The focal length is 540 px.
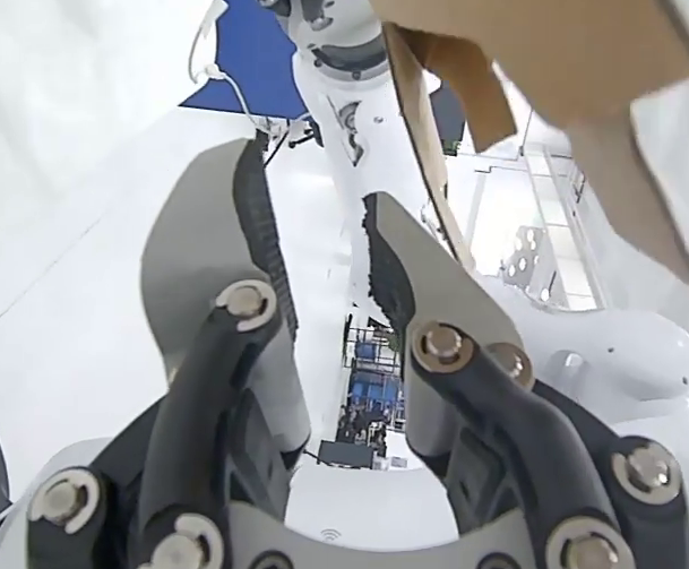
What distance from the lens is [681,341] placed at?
0.53m

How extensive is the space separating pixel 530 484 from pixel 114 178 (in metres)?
1.89

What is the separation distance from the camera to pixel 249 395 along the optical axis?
0.281ft

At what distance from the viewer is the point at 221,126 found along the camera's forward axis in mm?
2644

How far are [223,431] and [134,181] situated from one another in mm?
1982

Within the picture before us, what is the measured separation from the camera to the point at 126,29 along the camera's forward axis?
0.45 m

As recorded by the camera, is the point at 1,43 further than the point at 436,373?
Yes

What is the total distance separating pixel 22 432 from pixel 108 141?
135.4 cm

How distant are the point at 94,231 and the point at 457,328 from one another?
5.898ft

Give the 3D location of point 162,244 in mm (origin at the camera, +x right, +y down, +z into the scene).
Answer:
(-35, -8, 105)

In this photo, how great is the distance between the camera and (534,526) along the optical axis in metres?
0.07

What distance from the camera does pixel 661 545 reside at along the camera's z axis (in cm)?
6.9

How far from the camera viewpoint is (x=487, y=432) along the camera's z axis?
0.08m

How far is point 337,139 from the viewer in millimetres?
394

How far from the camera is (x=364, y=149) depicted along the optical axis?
0.39 m

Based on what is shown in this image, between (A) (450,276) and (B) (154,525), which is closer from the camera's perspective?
(B) (154,525)

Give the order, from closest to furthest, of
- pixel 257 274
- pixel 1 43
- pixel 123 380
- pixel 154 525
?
pixel 154 525, pixel 257 274, pixel 1 43, pixel 123 380

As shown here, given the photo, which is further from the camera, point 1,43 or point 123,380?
point 123,380

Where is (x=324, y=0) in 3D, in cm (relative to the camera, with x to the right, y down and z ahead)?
(-1.0, -13.5, 24.4)

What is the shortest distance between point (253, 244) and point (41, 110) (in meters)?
0.35

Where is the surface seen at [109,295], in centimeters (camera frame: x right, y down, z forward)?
(-77.7, 3.5, 185.8)

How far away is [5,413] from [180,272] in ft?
5.25

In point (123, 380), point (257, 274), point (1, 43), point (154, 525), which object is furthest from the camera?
point (123, 380)
